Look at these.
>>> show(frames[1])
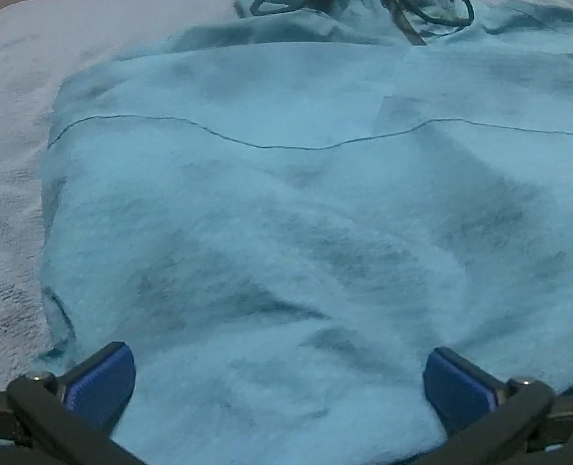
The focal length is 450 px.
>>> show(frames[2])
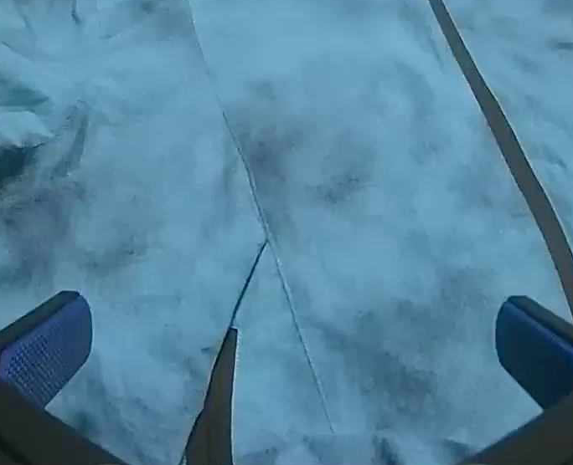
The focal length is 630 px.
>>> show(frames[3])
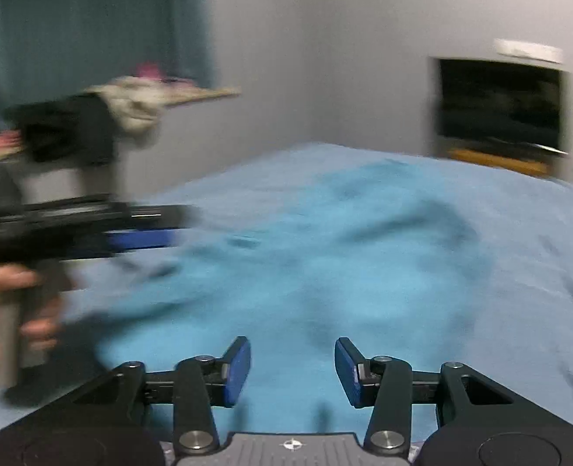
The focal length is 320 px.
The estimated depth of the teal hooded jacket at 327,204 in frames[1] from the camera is 227 millimeters.
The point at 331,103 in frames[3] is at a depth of 2482 millimeters.
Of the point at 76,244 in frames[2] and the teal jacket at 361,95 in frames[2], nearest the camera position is the point at 76,244 in frames[2].
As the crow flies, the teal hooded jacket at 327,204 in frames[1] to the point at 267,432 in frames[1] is 123 millimeters.
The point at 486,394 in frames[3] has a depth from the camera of 71 millimeters.
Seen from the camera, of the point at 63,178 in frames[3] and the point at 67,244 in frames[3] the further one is the point at 63,178 in frames[3].
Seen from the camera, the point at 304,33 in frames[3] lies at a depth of 2210 millimeters.
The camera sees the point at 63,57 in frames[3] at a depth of 1379 millimeters.
